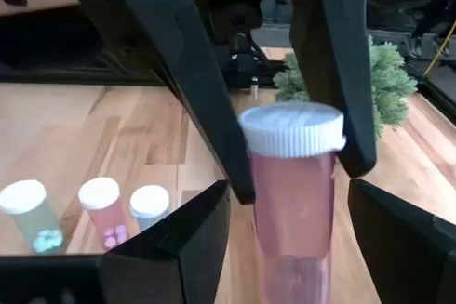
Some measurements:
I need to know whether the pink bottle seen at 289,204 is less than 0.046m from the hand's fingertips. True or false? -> true
